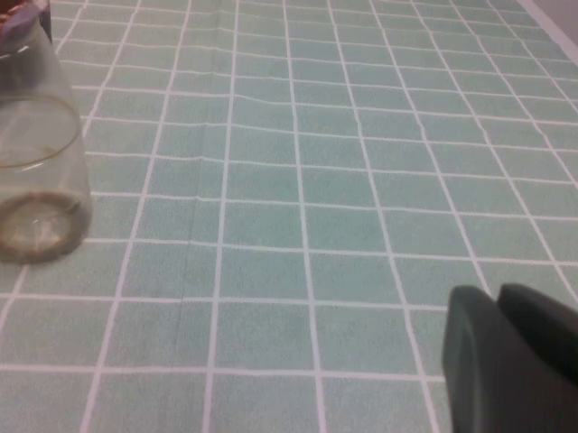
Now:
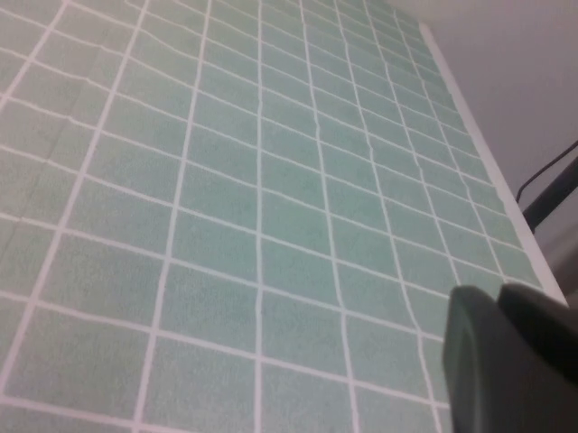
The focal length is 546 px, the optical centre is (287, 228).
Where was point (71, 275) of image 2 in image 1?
[235, 339]
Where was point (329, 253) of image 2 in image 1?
[466, 254]
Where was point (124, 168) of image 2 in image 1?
[253, 228]
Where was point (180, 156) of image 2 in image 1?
[297, 201]
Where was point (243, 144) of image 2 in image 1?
[352, 170]
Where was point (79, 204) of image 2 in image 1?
[224, 272]
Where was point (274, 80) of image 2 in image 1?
[366, 97]
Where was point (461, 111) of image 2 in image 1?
[572, 58]
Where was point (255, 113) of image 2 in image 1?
[356, 136]
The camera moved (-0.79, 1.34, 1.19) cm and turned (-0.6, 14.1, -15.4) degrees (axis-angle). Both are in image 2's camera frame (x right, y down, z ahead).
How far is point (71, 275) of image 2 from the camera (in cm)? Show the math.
Match in image 1: (235, 339)
Lens distortion: small
With the camera's turn undone = (235, 339) rotated by (0.6, -14.1, 15.4) degrees = (66, 302)
Shift in y = 302 − 275 = 27 px
Pixels from centre = 302 − 228 = 74 px
Depth = (focal length × move down − pixels from centre × move ahead) ÷ shift = (546 × 1.34 − 74 × 1.19) ÷ 27 = (731.64 − 88.06) ÷ 27 = 643.58 ÷ 27 = 23.8 cm
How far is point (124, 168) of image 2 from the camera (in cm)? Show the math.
Match in image 1: (253, 228)
Lens distortion: small
With the camera's turn undone = (253, 228) rotated by (0.6, -14.1, 15.4) degrees = (117, 194)
Shift in y = 194 − 168 = 26 px
Pixels from centre = 194 − 228 = -34 px
Depth = (focal length × move down − pixels from centre × move ahead) ÷ shift = (546 × 1.34 − (-34) × 1.19) ÷ 26 = (731.64 − (-40.46)) ÷ 26 = 772.1 ÷ 26 = 29.7 cm
